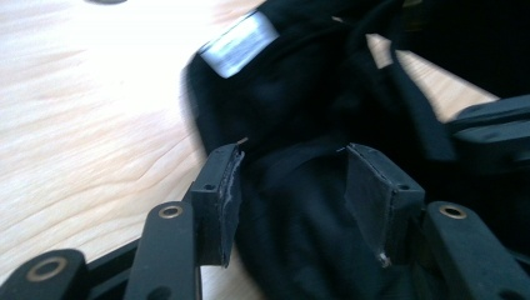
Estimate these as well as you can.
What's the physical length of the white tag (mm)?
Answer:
37
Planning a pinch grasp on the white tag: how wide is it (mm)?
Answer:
18
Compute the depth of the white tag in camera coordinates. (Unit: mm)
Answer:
136
